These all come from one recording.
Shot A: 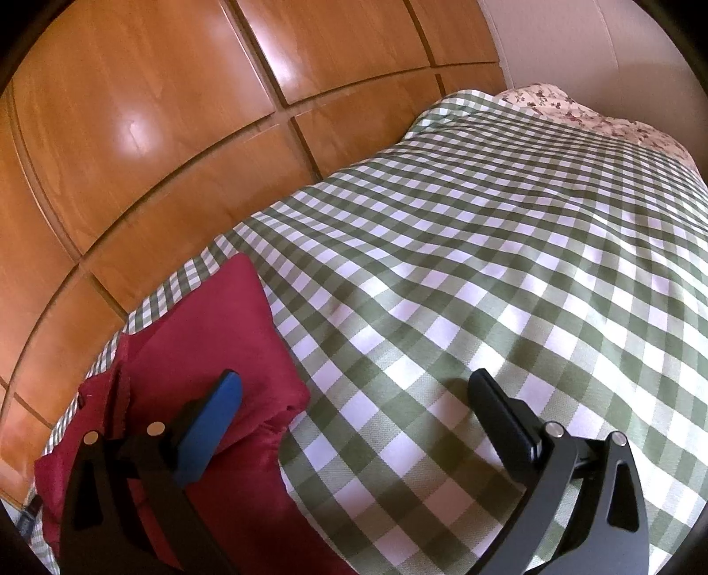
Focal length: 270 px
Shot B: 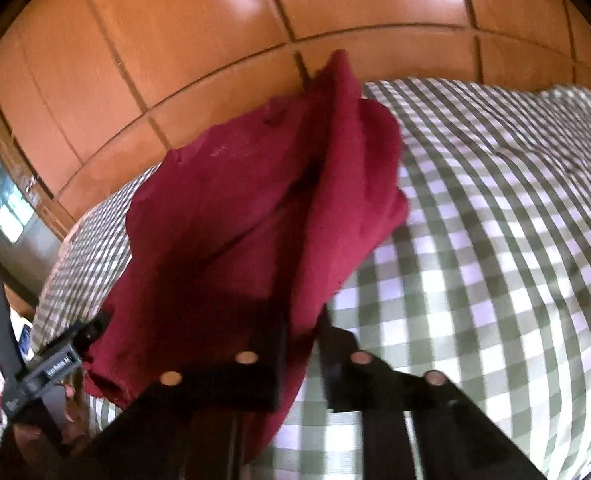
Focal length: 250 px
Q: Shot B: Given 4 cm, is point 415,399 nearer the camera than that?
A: No
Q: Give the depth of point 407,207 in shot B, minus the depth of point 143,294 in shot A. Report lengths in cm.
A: -17.9
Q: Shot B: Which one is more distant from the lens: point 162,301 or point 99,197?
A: point 99,197
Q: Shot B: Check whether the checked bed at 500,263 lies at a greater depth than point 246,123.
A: No
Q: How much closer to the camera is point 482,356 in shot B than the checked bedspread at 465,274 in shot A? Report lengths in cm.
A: 6.9
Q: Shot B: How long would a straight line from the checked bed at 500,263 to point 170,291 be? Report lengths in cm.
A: 23.8
